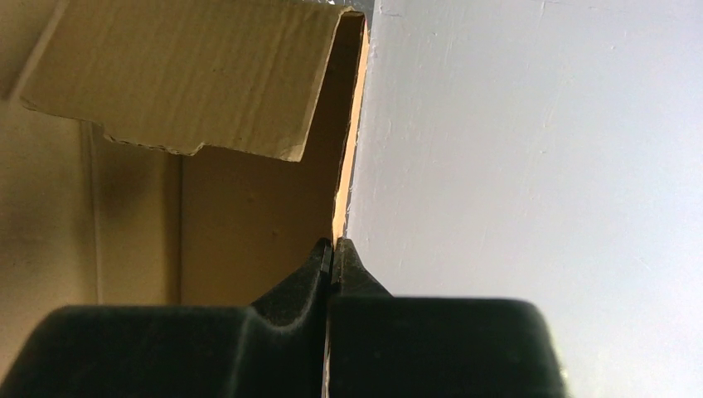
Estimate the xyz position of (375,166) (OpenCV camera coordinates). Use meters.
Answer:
(0.040, -0.063, 0.622)

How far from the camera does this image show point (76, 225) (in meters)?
0.134

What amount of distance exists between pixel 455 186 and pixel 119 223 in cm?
53.0

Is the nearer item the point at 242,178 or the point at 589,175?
the point at 242,178

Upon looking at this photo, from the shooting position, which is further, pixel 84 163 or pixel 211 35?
pixel 84 163

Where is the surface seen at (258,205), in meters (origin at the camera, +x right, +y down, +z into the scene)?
(-0.047, 0.001, 0.180)

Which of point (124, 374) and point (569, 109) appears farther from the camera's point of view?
point (569, 109)

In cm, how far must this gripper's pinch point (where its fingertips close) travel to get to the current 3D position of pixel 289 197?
3.9

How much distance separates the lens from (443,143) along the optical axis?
0.587 meters

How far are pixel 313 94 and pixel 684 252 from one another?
0.717 metres

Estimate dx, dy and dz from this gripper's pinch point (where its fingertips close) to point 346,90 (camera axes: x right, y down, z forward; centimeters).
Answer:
(0.5, -6.5, 0.2)

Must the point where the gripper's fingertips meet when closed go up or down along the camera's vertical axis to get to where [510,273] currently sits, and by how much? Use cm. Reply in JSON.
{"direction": "down", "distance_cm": 10.7}

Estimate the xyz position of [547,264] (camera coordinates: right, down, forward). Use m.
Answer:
(0.336, 0.106, 0.615)

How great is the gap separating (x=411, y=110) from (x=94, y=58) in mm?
518

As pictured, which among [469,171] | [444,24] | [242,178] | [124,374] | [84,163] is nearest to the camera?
[124,374]

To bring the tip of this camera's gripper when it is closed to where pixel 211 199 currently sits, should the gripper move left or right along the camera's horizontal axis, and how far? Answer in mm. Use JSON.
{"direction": "left", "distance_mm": 65}

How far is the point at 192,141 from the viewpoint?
98mm

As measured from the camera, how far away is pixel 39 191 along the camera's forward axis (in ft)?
0.388

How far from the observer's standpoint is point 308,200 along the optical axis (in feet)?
0.563

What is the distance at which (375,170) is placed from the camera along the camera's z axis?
624mm

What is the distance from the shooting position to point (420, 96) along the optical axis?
57.1 centimetres

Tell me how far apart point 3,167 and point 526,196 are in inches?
24.35

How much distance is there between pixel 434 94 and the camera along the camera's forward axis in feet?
1.857

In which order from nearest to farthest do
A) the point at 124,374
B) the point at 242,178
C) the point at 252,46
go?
the point at 124,374
the point at 252,46
the point at 242,178

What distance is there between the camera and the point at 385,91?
0.579 m

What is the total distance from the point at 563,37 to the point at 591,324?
0.484m

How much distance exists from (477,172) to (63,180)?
56.0 cm
